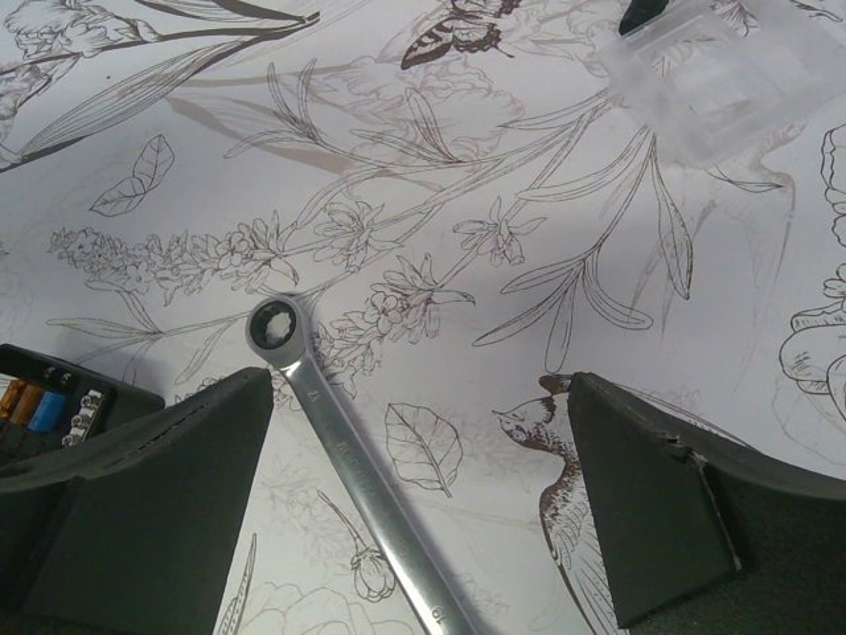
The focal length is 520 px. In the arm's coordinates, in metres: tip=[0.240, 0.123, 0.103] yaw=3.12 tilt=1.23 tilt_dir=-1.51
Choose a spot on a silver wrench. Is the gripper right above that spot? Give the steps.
Silver wrench: at (278, 324)
Where the gripper would land: (462, 430)
Gap right in the picture ≈ -0.097 m
Gap up in the picture ≈ 0.058 m
Picture right, in the arm's axes = (cos(yaw), sin(yaw)) = (cos(3.12), sin(3.12)) = (-1.000, 0.022)
Picture up, in the arm's axes = (-sin(yaw), cos(yaw)) = (-0.022, -1.000)
Move = gap right * picture right + gap up * picture up = -0.097 * (-1.000, 0.022) + 0.058 * (-0.022, -1.000) = (0.096, -0.060) m
Target = tip + move = (0.240, 0.123) + (0.096, -0.060) = (0.336, 0.063) m
Length of the move = sqrt(0.096^2 + (-0.060)^2) = 0.113 m
Lined up (within 0.02 m)? 0.113 >= 0.02, so no
